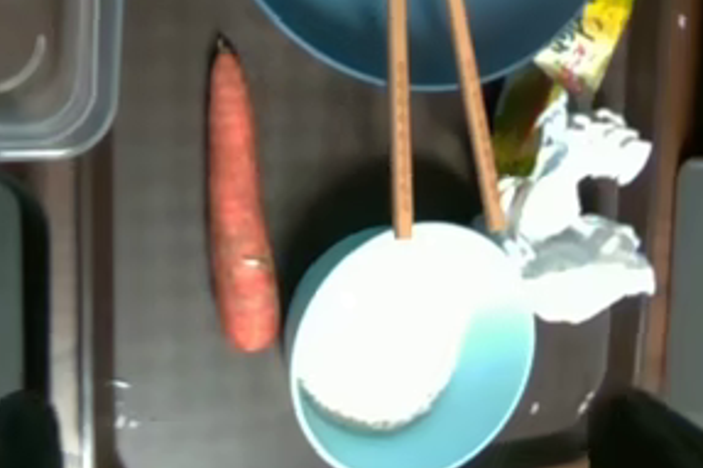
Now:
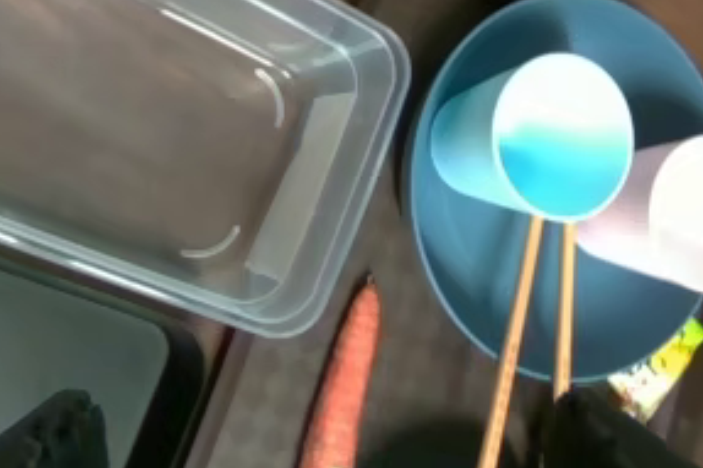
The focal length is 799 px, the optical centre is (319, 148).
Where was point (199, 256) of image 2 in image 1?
[9, 86]
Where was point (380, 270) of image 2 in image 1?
[234, 29]
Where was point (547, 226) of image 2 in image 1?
out of view
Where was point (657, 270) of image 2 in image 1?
out of view
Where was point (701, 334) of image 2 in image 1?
out of view
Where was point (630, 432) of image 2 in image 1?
on the gripper
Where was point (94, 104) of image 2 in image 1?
out of view
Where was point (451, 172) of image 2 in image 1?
out of view
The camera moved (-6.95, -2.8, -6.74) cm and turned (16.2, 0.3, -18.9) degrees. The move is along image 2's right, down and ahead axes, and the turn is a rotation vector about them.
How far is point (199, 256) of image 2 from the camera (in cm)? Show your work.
Same point in image 1: (9, 86)
Lens distortion: small
Corrected for the turn = (9, 86) rotated by (-16.2, -0.3, 18.9) degrees = (4, 211)
Parallax in x = 4 - 199 = -195 px
Pixels from centre = 4 - 319 = -315 px
Depth = (focal length · move right - pixels from centre · move ahead) / parallax = (799 · (-6.95) - (-315) · (-6.74)) / (-195) = (-5553.05 - 2123.1) / (-195) = -7676.15 / (-195) = 39.4 cm
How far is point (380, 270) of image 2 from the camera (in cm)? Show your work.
Same point in image 1: (234, 29)
Lens distortion: small
Corrected for the turn = (234, 29) rotated by (-16.2, -0.3, 18.9) degrees = (236, 231)
Parallax in x = 236 - 380 = -144 px
Pixels from centre = 236 - 319 = -83 px
Depth = (focal length · move right - pixels from centre · move ahead) / parallax = (799 · (-6.95) - (-83) · (-6.74)) / (-144) = (-5553.05 - 559.42) / (-144) = -6112.47 / (-144) = 42.4 cm
